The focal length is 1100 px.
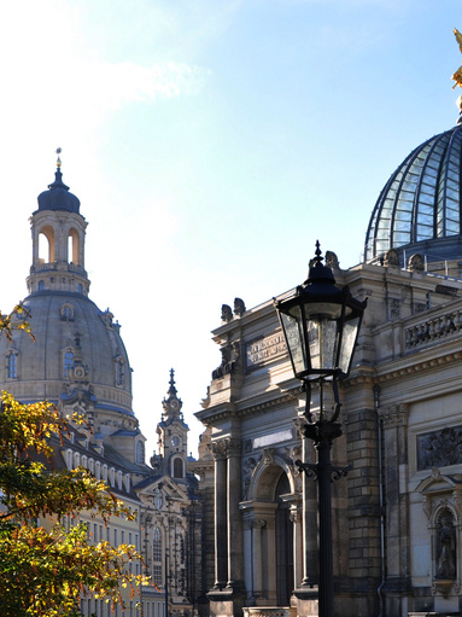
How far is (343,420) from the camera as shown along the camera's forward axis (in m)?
40.2

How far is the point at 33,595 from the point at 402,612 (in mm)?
25301

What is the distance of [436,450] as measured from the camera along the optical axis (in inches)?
1446

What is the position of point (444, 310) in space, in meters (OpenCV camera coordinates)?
(7.17, 0.10, 37.16)

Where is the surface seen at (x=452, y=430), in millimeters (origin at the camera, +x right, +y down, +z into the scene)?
(7307, 4012, 36076)

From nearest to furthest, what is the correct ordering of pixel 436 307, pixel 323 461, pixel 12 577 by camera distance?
1. pixel 323 461
2. pixel 12 577
3. pixel 436 307

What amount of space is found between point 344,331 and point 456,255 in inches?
1779

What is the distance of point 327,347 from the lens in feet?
32.5

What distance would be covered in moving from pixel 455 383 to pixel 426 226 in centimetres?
2179

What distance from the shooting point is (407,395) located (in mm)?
38099

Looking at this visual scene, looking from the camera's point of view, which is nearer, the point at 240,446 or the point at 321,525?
the point at 321,525

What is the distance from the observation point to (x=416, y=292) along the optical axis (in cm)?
4243

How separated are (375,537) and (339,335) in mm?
30417

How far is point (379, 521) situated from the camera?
38960mm

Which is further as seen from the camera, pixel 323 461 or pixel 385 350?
pixel 385 350

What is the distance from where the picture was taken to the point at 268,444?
4513cm

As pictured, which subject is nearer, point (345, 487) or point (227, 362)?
point (345, 487)

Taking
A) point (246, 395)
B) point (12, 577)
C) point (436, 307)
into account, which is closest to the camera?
point (12, 577)

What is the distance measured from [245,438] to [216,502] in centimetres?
375

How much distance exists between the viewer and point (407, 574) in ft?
122

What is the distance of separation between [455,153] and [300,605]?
1081 inches

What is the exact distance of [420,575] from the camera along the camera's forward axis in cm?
3668

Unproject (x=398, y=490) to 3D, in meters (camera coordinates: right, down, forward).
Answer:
(5.84, 6.34, 38.00)
